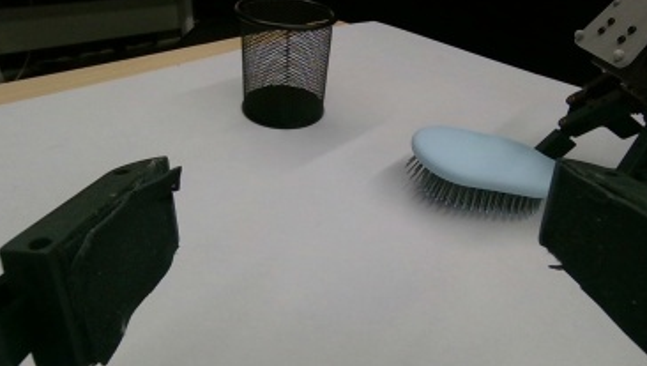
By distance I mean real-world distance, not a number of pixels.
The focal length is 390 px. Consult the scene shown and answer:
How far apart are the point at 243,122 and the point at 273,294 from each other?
0.644 ft

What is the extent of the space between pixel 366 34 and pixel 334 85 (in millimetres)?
231

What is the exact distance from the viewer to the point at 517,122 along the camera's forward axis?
426 mm

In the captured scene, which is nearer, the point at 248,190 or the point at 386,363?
the point at 386,363

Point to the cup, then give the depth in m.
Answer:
(285, 59), 0.320 m

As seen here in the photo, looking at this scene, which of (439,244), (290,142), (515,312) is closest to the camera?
(515,312)

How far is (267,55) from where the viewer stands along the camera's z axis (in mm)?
321

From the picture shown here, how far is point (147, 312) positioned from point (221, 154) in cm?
15.0

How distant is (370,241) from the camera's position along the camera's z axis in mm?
261

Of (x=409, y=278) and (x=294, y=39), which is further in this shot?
(x=294, y=39)

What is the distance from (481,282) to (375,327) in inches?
3.15

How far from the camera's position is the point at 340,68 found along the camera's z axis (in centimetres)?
50.2

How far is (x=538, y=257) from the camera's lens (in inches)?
10.36

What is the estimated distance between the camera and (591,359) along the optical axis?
0.206 metres

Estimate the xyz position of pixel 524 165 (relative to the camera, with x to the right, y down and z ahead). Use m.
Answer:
(0.152, -0.013, 0.285)

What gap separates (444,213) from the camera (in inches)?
11.47

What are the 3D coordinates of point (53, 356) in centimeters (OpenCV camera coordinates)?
(-4.3, 2.8, 6.3)

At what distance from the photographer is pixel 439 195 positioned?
0.306 metres

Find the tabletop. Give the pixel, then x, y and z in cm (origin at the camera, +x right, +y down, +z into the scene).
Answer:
(331, 251), at (0.5, 4.4, 25.0)
